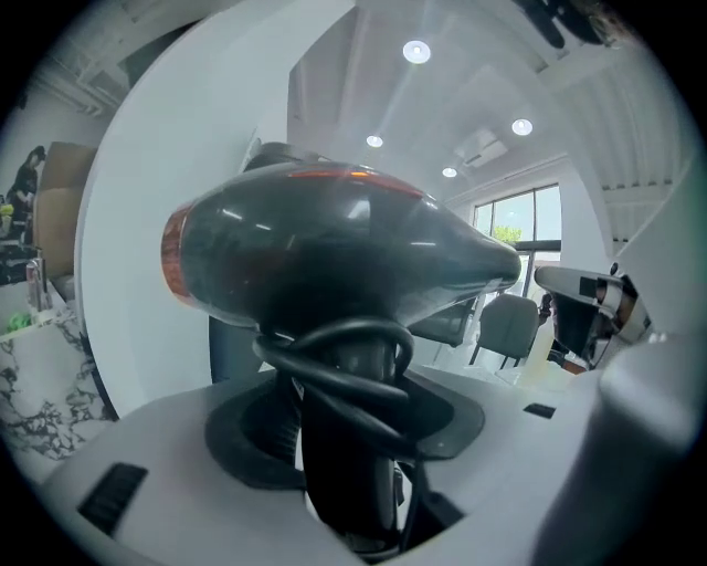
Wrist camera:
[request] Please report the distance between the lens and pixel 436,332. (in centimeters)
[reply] 101.7 cm.
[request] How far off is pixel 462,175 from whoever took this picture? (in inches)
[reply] 196.8 in.
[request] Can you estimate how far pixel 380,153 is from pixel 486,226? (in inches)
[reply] 201.0 in.
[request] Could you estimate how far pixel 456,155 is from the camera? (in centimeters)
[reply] 434.3 cm.
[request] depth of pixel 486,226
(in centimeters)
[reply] 533.7 cm.
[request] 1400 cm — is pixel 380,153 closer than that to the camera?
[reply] Yes.
